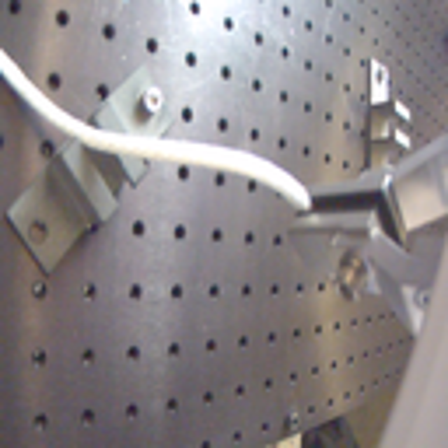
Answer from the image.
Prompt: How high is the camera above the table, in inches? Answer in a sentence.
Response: The lens's height over the table is 7 inches.

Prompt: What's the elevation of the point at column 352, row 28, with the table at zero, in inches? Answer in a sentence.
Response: Relative to the table, the height of the point at column 352, row 28 is 0 inches.

